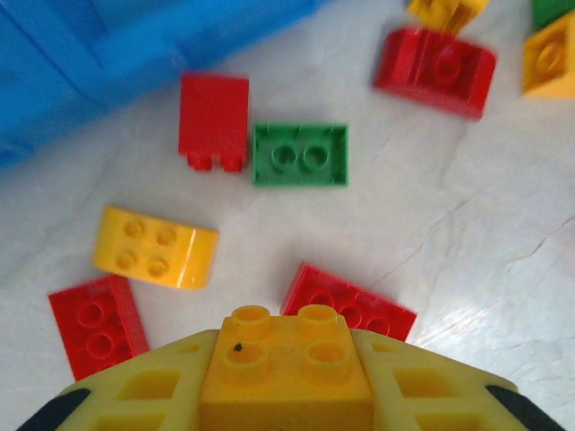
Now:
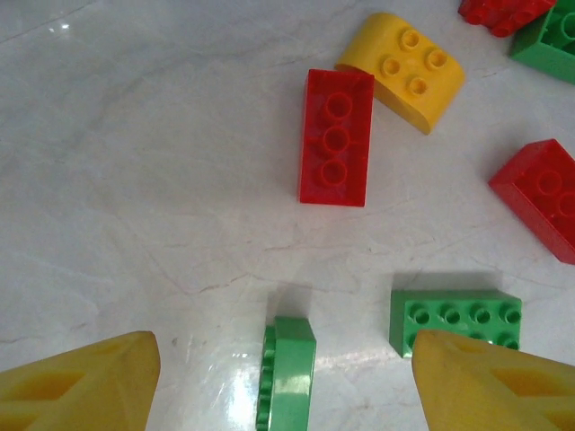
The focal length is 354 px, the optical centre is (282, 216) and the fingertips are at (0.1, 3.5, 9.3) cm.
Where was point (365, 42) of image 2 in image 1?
[101, 244]
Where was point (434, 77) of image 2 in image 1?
[170, 251]
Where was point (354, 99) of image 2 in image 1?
[104, 302]
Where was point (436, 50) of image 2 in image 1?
[163, 228]
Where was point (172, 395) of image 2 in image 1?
out of view
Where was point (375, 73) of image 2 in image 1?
[118, 269]
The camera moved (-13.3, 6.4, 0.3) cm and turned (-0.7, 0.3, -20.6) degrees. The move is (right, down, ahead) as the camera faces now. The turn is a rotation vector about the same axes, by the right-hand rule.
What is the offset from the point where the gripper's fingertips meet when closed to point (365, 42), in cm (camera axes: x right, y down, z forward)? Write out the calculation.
Same point in image 1: (101, 244)
Lens distortion: small
With the camera's turn undone = (101, 244) rotated by (0.7, -0.3, 20.6) degrees = (101, 174)
Disparity in x = 101 - 365 = -264 px
Pixels from centre = 101 - 282 = -181 px
Depth = (focal length * move right - pixels from centre * move ahead) / disparity = (354 * (-13.3) - (-181) * 0.3) / (-264) = (-4708.2 - (-54.3)) / (-264) = -4653.9 / (-264) = 17.6 cm
Right of the camera = (x - centre x) * depth / focal length = (365 - 282) * 17.6 / 354 = 4.1 cm
Down from the camera = (y - centre y) * depth / focal length = (42 - 216) * 17.6 / 354 = -8.7 cm
From the fingertips = (right, down, depth) - fingertips = (4.1, -8.7, 17.6) - (0.1, 3.5, 9.3) = (4.0, -12.2, 8.3) cm
Is that point where the fingertips would close? no
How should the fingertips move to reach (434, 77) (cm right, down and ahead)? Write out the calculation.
Same point in image 1: (170, 251)
Lens distortion: small
With the camera's turn undone = (170, 251) rotated by (0.7, -0.3, 20.6) degrees = (164, 205)
Disparity in x = 164 - 434 = -270 px
Pixels from centre = 164 - 282 = -118 px
Depth = (focal length * move right - pixels from centre * move ahead) / disparity = (354 * (-13.3) - (-118) * 0.3) / (-270) = (-4708.2 - (-35.4)) / (-270) = -4672.8 / (-270) = 17.3 cm
Right of the camera = (x - centre x) * depth / focal length = (434 - 282) * 17.3 / 354 = 7.4 cm
Down from the camera = (y - centre y) * depth / focal length = (77 - 216) * 17.3 / 354 = -6.8 cm
From the fingertips = (right, down, depth) - fingertips = (7.4, -6.8, 17.3) - (0.1, 3.5, 9.3) = (7.3, -10.3, 8.0) cm
Is that point where the fingertips would close? no
